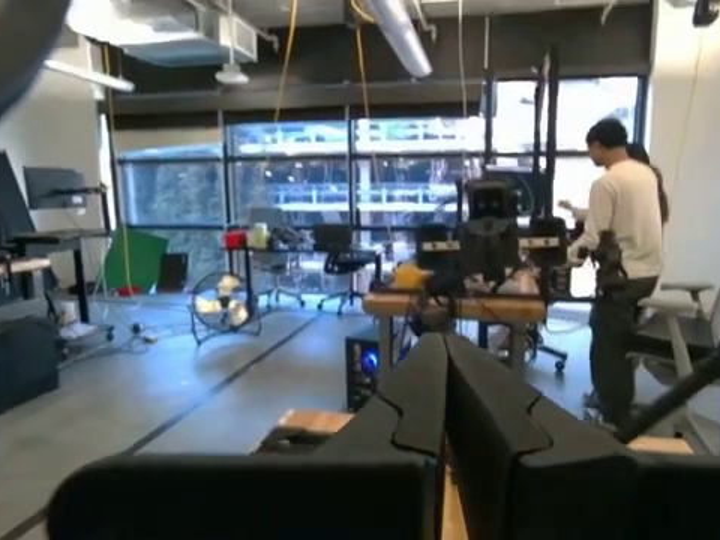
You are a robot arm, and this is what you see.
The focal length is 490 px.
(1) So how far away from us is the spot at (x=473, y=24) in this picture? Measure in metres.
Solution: 4.692 metres
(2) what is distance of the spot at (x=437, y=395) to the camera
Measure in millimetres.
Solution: 75 millimetres
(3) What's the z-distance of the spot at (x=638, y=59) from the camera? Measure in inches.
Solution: 168.3 inches
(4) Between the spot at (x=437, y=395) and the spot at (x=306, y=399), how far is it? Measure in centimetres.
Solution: 322.1 centimetres
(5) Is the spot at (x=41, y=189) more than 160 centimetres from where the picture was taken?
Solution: Yes
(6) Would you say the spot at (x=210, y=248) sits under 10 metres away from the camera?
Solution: Yes
